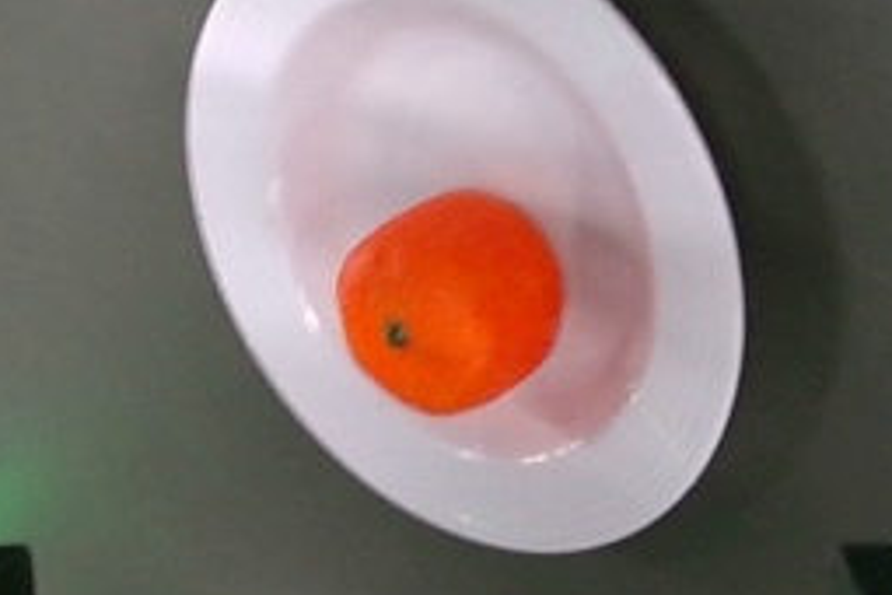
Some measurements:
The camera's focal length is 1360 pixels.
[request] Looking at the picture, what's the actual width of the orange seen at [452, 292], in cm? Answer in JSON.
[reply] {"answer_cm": 6.9}
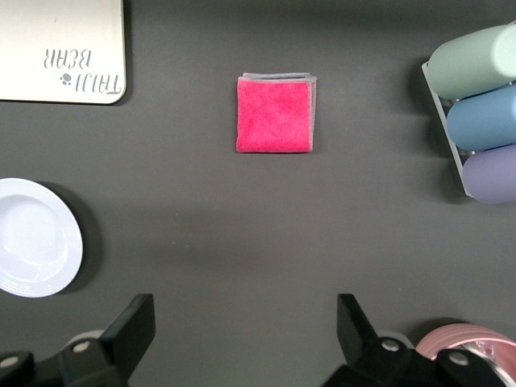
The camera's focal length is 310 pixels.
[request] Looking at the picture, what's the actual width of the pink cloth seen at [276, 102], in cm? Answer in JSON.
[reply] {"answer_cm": 11.7}
